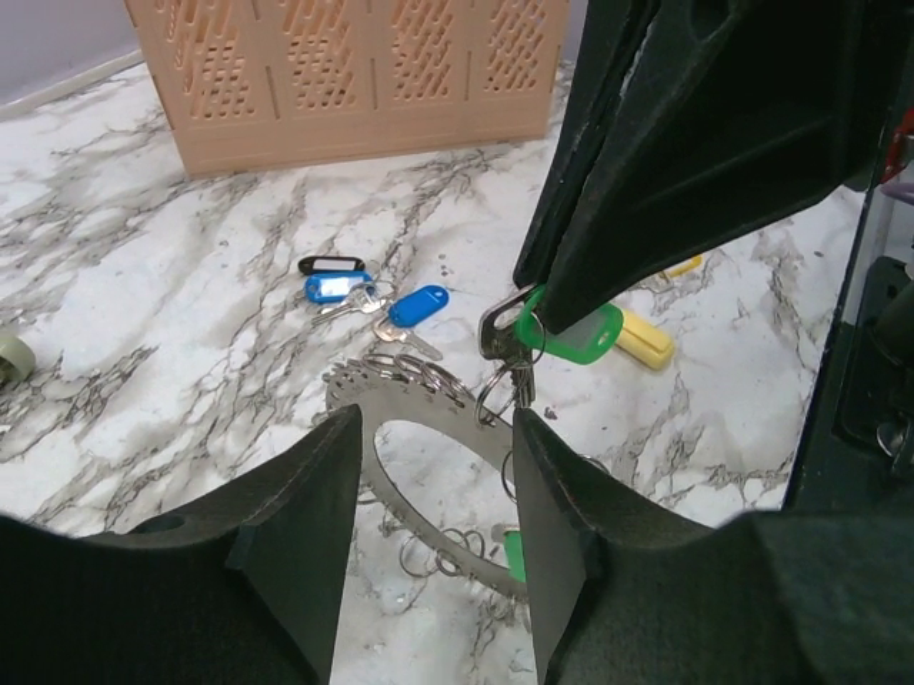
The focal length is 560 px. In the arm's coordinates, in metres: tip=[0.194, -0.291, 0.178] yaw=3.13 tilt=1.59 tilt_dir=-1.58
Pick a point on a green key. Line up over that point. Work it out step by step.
Green key: at (591, 336)
Going straight down, the gripper lands at: (429, 606)
Offset right in the image ~ 0.048 m
Offset up in the image ~ 0.035 m
Image right, in the arm's axes = (cos(yaw), sin(yaw)) = (cos(3.13), sin(3.13)) = (-1.000, 0.012)
Image up, in the arm's axes = (-sin(yaw), cos(yaw)) = (-0.012, -1.000)
Move = offset right * image right + offset up * image up = 0.048 * (-1.000, 0.012) + 0.035 * (-0.012, -1.000) = (-0.048, -0.034) m
Goal = tip + move = (0.194, -0.291) + (-0.048, -0.034) = (0.146, -0.325) m
Distance to move = sqrt((-0.048)**2 + (-0.034)**2) = 0.059 m
Lined up before moving (within 0.02 m)? 0.059 >= 0.02, so no
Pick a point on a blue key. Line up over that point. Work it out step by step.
Blue key: at (410, 310)
Going straight down, the gripper lands at: (429, 606)
Offset right in the image ~ -0.019 m
Offset up in the image ~ 0.191 m
Image right, in the arm's axes = (cos(yaw), sin(yaw)) = (cos(3.13), sin(3.13)) = (-1.000, 0.012)
Image up, in the arm's axes = (-sin(yaw), cos(yaw)) = (-0.012, -1.000)
Move = offset right * image right + offset up * image up = -0.019 * (-1.000, 0.012) + 0.191 * (-0.012, -1.000) = (0.017, -0.191) m
Goal = tip + move = (0.194, -0.291) + (0.017, -0.191) = (0.211, -0.482) m
Distance to move = sqrt(0.017**2 + (-0.191)**2) = 0.192 m
Lined up before moving (within 0.02 m)? 0.192 >= 0.02, so no
